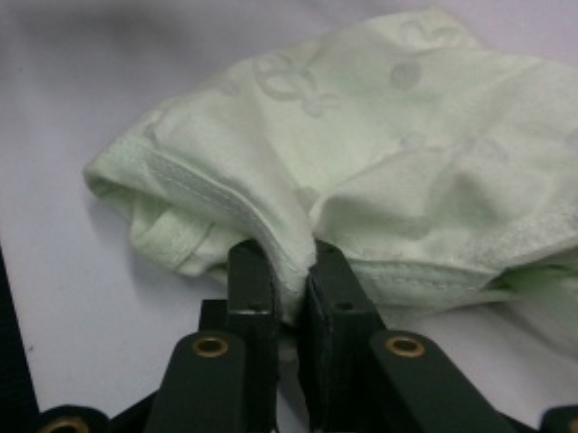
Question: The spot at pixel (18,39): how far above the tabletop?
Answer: 0.0cm

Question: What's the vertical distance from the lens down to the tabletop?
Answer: 10.7cm

